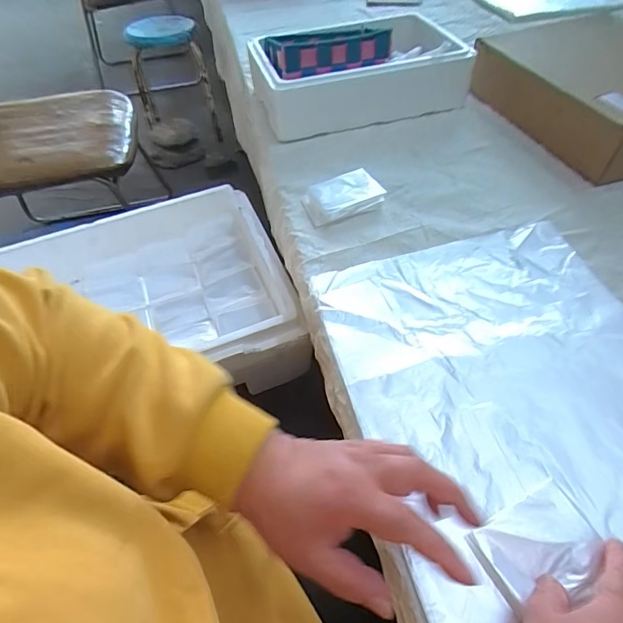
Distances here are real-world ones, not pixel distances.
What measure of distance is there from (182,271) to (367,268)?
0.336m

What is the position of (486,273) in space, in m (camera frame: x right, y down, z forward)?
(0.193, -0.041, 0.474)

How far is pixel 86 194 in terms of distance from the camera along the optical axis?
1.551 meters

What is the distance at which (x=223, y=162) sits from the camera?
1.588 m

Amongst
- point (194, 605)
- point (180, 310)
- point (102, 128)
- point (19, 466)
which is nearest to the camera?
point (19, 466)

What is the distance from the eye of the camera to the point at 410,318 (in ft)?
1.458

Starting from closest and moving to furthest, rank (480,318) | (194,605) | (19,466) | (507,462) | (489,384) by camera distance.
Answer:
(19,466)
(194,605)
(507,462)
(489,384)
(480,318)

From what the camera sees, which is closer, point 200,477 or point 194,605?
point 194,605

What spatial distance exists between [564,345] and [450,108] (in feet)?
1.464

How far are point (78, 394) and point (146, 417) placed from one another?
5.0cm

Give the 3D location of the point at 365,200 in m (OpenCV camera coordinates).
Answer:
(0.068, -0.139, 0.539)

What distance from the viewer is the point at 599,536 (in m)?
0.315

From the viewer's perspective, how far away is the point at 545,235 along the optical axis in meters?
0.499

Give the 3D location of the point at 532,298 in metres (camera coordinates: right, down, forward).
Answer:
(0.231, -0.013, 0.451)

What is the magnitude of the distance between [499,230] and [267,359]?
32.2cm

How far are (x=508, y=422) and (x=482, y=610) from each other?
143 millimetres

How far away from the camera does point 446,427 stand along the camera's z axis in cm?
37.2

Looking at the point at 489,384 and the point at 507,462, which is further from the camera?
the point at 489,384

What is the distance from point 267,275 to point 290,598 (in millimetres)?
371

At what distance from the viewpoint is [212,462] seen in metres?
0.285

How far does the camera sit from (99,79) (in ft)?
6.926

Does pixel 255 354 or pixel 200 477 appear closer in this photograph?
pixel 200 477

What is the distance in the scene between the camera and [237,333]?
0.526 metres
